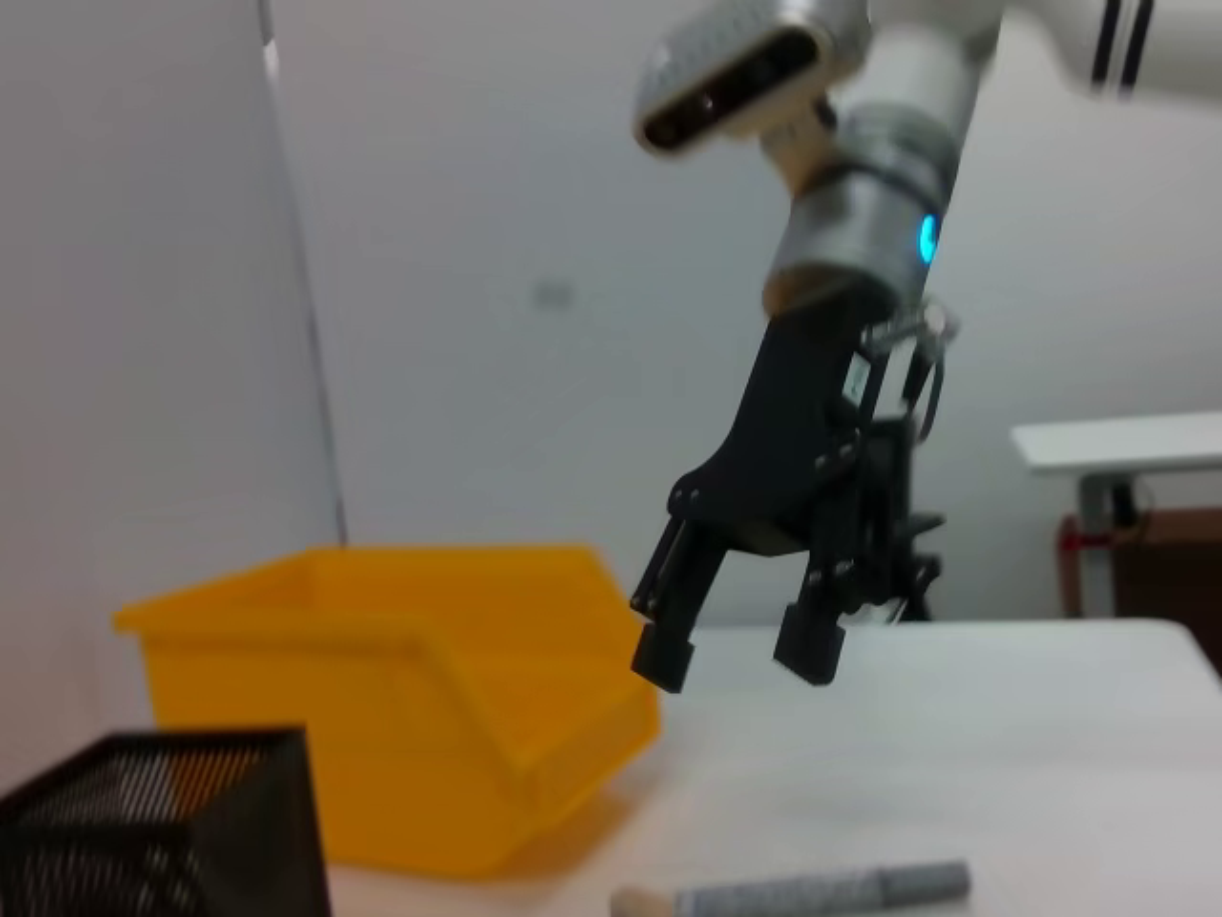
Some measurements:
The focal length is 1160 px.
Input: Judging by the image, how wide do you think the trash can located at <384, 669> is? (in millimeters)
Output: 235 millimeters
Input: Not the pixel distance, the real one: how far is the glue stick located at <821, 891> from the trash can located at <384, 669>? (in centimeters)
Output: 19.0 centimeters
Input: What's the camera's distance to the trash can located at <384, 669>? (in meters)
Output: 0.477 meters
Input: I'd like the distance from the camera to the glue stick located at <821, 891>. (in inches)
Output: 17.1 inches
